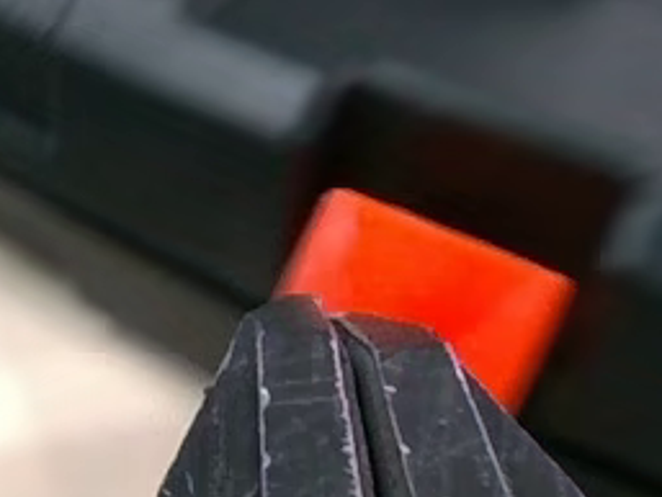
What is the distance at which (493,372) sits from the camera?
126 millimetres

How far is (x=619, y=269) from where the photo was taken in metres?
0.12

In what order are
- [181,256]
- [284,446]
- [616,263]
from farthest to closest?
[181,256] > [616,263] > [284,446]

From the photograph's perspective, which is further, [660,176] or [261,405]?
[660,176]

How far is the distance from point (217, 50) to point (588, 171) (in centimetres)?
5.2

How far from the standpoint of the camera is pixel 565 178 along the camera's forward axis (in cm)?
12.9

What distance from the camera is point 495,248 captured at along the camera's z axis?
13.5cm

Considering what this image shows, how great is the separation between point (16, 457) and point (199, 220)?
0.05 m

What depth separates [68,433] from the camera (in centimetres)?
15.6

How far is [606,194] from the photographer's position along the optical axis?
12.7cm

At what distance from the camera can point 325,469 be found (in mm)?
67

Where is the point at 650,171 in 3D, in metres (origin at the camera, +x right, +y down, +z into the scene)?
(0.038, -0.009, 0.126)

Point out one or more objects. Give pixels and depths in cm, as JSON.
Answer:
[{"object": "orange latch", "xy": [431, 287], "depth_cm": 13.0}]

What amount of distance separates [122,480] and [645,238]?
0.272 ft

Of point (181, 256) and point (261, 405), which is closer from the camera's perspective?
point (261, 405)

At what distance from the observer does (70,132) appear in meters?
0.15

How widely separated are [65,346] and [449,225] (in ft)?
0.23

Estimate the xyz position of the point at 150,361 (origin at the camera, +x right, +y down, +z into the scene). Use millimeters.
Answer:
(-30, 19, 169)
